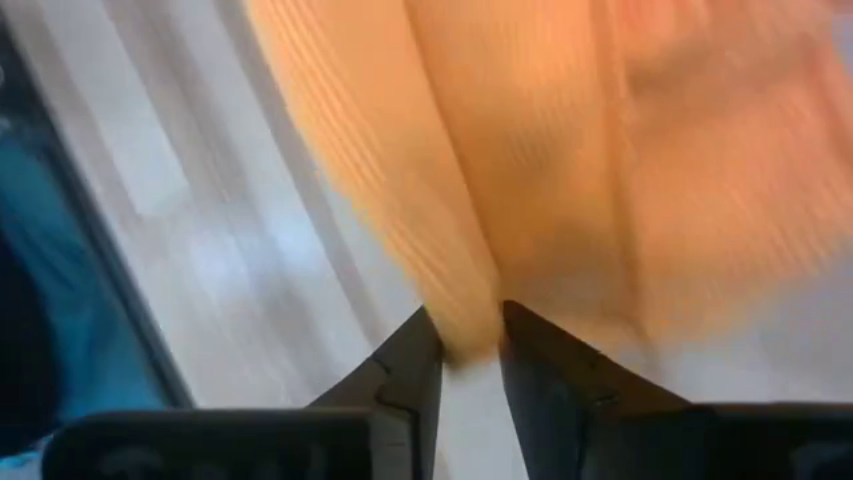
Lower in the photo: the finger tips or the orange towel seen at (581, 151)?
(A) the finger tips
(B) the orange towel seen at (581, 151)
A

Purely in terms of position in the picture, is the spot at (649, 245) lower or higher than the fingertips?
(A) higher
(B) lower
A

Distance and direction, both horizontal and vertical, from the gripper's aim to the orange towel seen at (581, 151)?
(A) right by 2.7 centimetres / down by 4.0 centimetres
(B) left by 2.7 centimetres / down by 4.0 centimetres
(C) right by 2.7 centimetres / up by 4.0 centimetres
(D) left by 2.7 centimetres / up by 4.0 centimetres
C

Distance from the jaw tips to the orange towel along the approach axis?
1.1 centimetres

